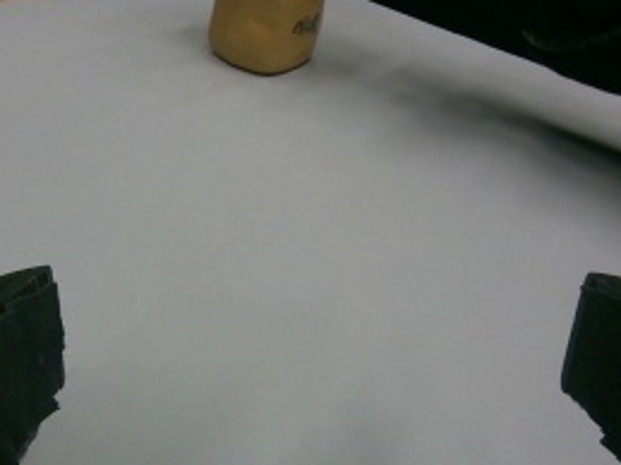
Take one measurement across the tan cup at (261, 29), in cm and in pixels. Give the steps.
Actual size ~ 7.6 cm
Edge pixels: (209, 29), (317, 29)
Size in pixels = 317 - 209 = 108 px
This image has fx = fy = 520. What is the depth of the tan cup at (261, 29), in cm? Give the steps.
Depth = focal length * actual size / size in pixels = 520 * 7.6 / 108 = 36.6 cm
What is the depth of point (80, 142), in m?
0.268
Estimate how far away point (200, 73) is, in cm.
35.3
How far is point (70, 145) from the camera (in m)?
0.266
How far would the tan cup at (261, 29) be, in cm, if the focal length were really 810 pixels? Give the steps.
Depth = focal length * actual size / size in pixels = 810 * 7.6 / 108 = 57.0 cm
